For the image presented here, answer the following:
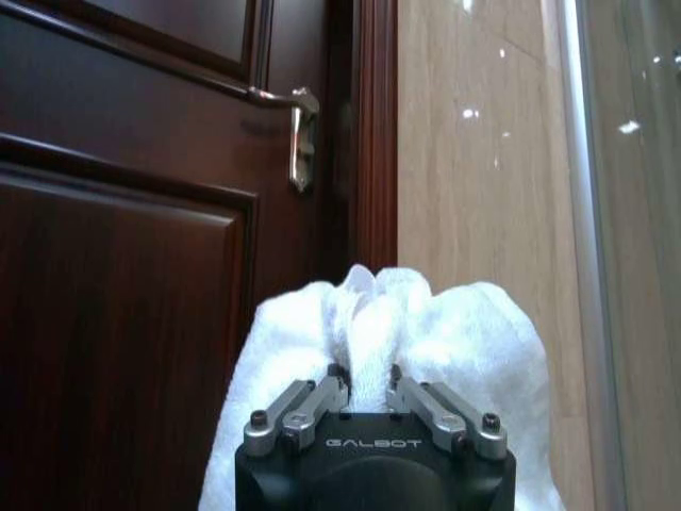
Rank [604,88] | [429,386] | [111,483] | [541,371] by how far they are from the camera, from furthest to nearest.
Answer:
1. [604,88]
2. [111,483]
3. [541,371]
4. [429,386]

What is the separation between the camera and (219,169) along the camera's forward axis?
1.795 ft

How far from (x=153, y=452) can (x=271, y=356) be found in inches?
14.00

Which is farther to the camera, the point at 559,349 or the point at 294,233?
the point at 559,349

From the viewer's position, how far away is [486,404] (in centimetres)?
21.7

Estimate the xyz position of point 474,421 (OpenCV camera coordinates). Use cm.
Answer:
(5.3, 4.9, 14.2)

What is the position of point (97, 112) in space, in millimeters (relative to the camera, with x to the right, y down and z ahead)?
(-342, -155, 481)

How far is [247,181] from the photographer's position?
1.851 feet

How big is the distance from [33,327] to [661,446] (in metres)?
0.998

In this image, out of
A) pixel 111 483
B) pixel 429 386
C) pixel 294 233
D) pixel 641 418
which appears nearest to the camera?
pixel 429 386

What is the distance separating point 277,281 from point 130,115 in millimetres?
278

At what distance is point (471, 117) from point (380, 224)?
0.293 metres

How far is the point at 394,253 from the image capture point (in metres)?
0.531

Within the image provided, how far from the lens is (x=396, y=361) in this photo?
0.712ft

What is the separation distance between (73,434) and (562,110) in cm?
102.8

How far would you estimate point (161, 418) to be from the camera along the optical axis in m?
0.479

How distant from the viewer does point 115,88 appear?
495mm

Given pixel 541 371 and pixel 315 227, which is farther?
pixel 315 227

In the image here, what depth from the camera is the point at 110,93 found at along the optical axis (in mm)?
491

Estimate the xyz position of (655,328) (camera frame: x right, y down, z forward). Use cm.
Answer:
(59.4, 9.6, 65.8)

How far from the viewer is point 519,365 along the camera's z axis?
0.738 ft

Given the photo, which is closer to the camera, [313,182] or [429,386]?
[429,386]

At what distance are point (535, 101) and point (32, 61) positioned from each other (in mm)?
898
